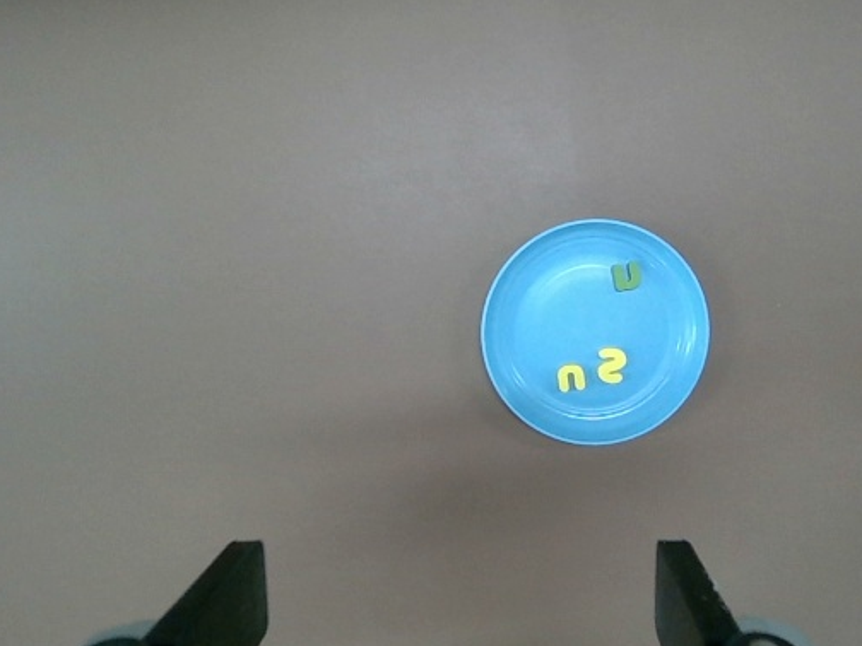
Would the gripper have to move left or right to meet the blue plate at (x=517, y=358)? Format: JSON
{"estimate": "right"}
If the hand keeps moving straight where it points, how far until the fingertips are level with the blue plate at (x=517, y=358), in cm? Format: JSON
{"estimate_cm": 42.4}
